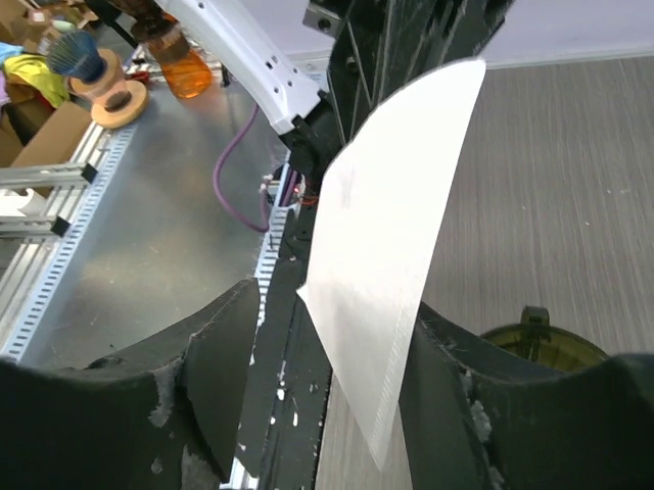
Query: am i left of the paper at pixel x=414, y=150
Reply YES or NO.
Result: YES.
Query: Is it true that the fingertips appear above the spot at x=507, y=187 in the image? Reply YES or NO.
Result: NO.
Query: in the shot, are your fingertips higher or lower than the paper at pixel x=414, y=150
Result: Lower.
